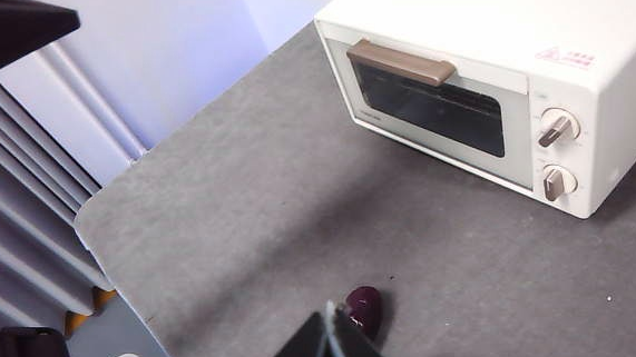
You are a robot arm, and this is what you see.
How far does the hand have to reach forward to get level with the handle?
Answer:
41.0 centimeters.
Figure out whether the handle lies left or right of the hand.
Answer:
Right.
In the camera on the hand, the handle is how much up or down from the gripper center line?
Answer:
Up: 3.4 centimeters.
